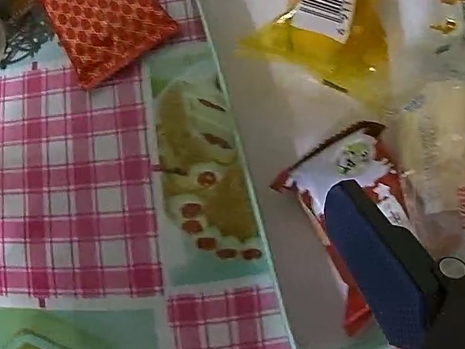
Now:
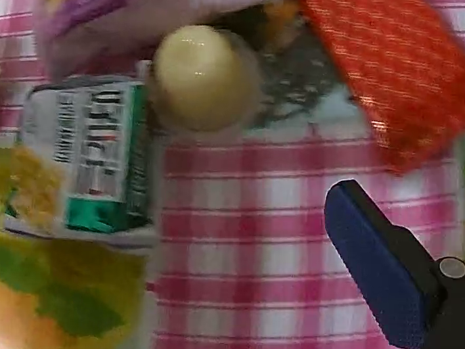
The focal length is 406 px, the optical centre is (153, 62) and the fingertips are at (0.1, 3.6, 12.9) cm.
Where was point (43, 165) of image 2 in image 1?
out of view
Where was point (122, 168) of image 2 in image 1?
out of view
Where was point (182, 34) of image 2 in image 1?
out of view
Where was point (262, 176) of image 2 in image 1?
[2, 100]
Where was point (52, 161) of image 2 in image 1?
out of view
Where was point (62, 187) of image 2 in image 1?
out of view
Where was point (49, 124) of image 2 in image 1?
out of view
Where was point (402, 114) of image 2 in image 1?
[91, 46]
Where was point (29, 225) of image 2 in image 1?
out of view
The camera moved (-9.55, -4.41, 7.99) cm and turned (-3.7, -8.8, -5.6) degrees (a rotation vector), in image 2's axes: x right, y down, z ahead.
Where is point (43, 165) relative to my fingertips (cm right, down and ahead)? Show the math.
In image 1: out of view, so can't triangulate
Depth by eye ≈ 14.8 cm
Right of the camera ≈ -4.2 cm
Down from the camera ≈ 3.9 cm
Offset = (right, down, depth) - fingertips = (-4.2, 3.9, 14.8) - (0.1, 3.6, 12.9) = (-4.3, 0.3, 1.9) cm
Would the fingertips close on that exact spot? no
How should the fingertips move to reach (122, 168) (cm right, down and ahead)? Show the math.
In image 1: out of view, so can't triangulate
Depth by eye ≈ 13.9 cm
Right of the camera = (x - centre x) * depth / focal length = (122 - 153) * 13.9 / 406 = -1.1 cm
Down from the camera = (y - centre y) * depth / focal length = (168 - 62) * 13.9 / 406 = 3.6 cm
Offset = (right, down, depth) - fingertips = (-1.1, 3.6, 13.9) - (0.1, 3.6, 12.9) = (-1.2, 0.0, 1.0) cm
Would the fingertips close on that exact spot? maybe
